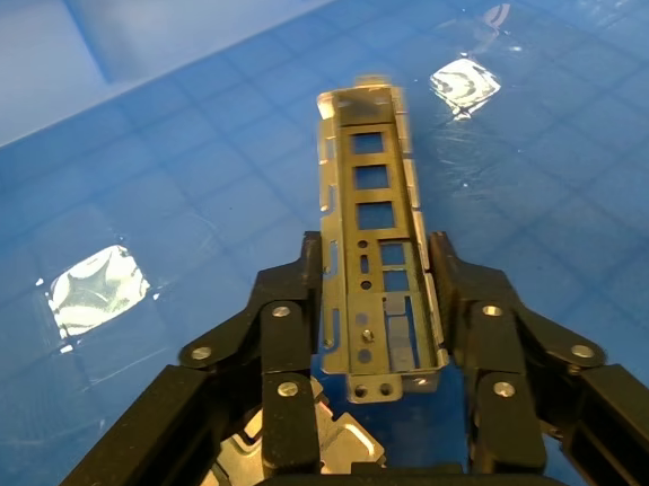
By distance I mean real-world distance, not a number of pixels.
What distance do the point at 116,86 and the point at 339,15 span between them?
140 millimetres

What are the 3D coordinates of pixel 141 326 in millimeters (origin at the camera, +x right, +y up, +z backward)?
(-72, -33, -198)

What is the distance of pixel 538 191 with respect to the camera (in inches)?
8.19

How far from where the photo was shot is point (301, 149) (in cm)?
24.2

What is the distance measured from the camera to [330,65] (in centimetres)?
27.8

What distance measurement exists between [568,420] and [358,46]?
0.240 meters

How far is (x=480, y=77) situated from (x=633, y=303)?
0.141 meters

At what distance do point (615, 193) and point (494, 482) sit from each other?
0.579 ft

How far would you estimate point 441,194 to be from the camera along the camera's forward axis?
8.44 inches

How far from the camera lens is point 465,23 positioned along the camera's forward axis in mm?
286

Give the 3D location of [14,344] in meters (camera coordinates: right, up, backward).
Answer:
(-0.124, -0.041, -0.200)

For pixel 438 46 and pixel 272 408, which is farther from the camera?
pixel 438 46

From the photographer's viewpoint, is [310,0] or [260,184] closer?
[260,184]

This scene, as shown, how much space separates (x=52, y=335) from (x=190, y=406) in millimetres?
136

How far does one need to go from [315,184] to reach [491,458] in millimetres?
165

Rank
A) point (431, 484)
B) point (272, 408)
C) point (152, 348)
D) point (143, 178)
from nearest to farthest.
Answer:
point (431, 484)
point (272, 408)
point (152, 348)
point (143, 178)

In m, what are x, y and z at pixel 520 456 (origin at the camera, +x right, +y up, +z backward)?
(0.032, -0.034, -0.077)

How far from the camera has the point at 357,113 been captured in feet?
0.702

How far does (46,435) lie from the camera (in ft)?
0.582

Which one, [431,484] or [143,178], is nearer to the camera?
[431,484]

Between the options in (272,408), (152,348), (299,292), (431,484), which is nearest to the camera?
(431,484)

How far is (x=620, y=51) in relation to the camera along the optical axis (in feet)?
0.835

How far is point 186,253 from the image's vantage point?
0.215 meters
